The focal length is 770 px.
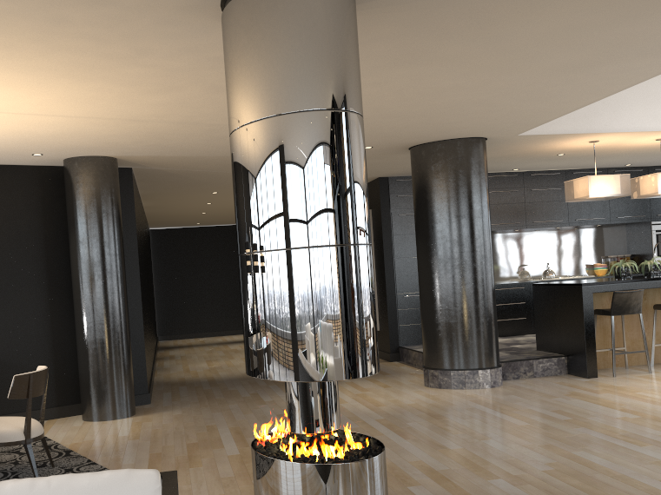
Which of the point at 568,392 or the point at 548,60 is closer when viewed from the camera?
the point at 548,60

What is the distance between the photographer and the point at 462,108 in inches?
270

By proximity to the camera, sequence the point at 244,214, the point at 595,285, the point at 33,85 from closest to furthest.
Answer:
the point at 244,214 → the point at 33,85 → the point at 595,285

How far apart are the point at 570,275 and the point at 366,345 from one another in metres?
10.0

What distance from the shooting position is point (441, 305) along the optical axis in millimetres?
8465

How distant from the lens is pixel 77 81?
5096mm

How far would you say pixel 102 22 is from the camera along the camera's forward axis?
4.02 metres

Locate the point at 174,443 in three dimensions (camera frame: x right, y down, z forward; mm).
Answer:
(-1343, 1682, 6501)

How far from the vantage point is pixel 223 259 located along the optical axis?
1899 centimetres

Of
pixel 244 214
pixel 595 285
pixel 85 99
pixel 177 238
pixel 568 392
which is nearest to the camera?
pixel 244 214

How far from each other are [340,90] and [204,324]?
15928mm

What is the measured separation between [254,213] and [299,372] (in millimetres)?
765

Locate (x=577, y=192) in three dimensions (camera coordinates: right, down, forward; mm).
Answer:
(2939, -653, 9192)

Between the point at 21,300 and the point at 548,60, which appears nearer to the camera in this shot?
the point at 548,60

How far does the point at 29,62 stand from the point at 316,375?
2720mm

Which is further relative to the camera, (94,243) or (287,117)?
(94,243)

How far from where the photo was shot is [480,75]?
223 inches

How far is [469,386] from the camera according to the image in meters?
8.31

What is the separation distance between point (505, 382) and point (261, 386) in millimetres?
3045

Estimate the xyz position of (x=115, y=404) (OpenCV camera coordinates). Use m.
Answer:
(-2.23, 1.63, 7.87)

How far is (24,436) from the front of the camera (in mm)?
5434

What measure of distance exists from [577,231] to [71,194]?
828cm

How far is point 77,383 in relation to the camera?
834 cm
